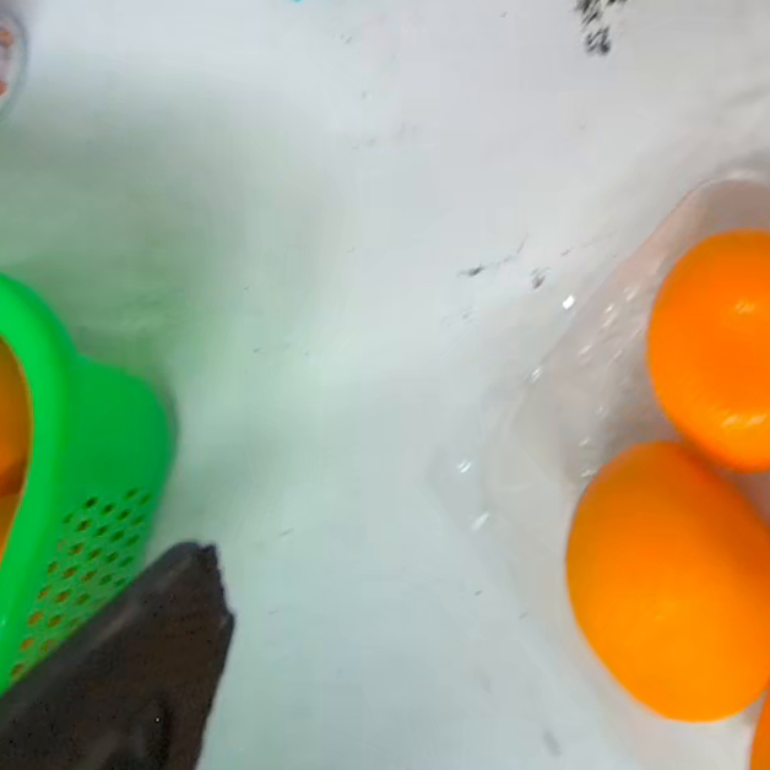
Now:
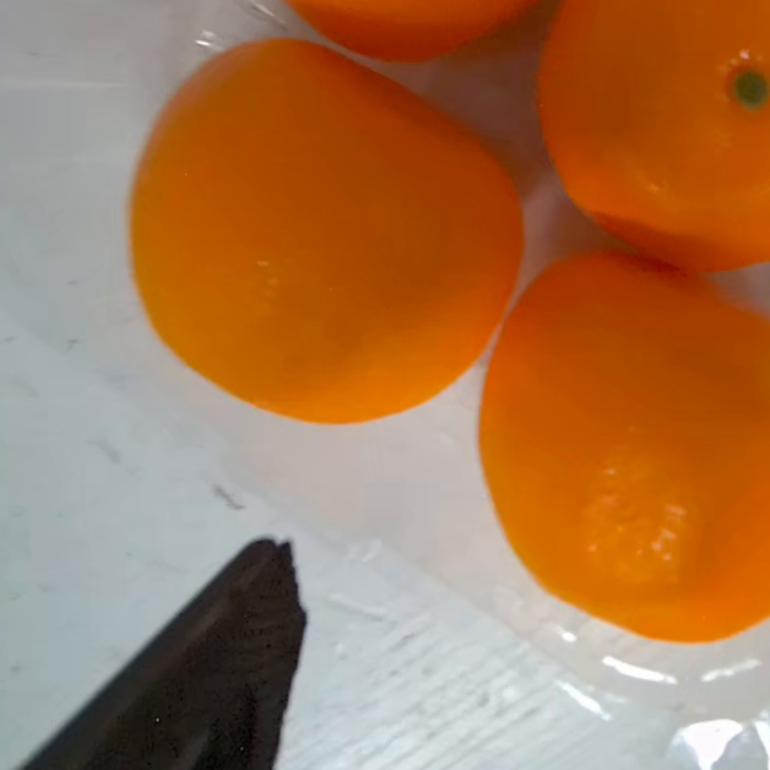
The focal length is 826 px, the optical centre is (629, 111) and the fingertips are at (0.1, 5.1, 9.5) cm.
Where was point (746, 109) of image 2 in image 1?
out of view
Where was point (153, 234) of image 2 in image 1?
[583, 560]
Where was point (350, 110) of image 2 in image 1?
[708, 508]
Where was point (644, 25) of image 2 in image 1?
out of view
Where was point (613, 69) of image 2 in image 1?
out of view
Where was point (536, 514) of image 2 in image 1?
out of view
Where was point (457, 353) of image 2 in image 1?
[750, 690]
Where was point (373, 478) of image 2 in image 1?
[689, 765]
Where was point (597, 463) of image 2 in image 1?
out of view
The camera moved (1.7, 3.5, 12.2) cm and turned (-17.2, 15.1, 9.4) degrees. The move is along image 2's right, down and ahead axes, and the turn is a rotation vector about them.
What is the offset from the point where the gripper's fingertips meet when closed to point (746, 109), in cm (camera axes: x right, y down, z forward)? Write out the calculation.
Match in image 1: out of view, so can't triangulate
Estimated depth ≈ 15.4 cm
Right of the camera = (x - centre x) * depth / focal length = (746 - 629) * 15.4 / 826 = 2.2 cm
Down from the camera = (y - centre y) * depth / focal length = (109 - 111) * 15.4 / 826 = 0.0 cm
Offset = (right, down, depth) - fingertips = (2.2, 0.0, 15.4) - (0.1, 5.1, 9.5) = (2.1, -5.1, 5.9) cm
Between the fingers? no
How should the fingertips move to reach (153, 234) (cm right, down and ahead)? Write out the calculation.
Match in image 1: (583, 560)
Lens distortion: small
With the camera's turn undone = (583, 560) rotated by (17.2, -15.1, -9.4) degrees = (424, 305)
Disparity in x = 424 - 153 = 271 px
Pixels from centre = 424 - 629 = -205 px
Depth = (focal length * move right - pixels from centre * move ahead) / disparity = (826 * 1.7 - (-205) * 12.2) / 271 = (1404.2 - (-2501)) / 271 = 3905.2 / 271 = 14.4 cm
Right of the camera = (x - centre x) * depth / focal length = (153 - 629) * 14.4 / 826 = -8.3 cm
Down from the camera = (y - centre y) * depth / focal length = (234 - 111) * 14.4 / 826 = 2.1 cm
Offset = (right, down, depth) - fingertips = (-8.3, 2.1, 14.4) - (0.1, 5.1, 9.5) = (-8.4, -3.0, 4.9) cm
Between the fingers? no
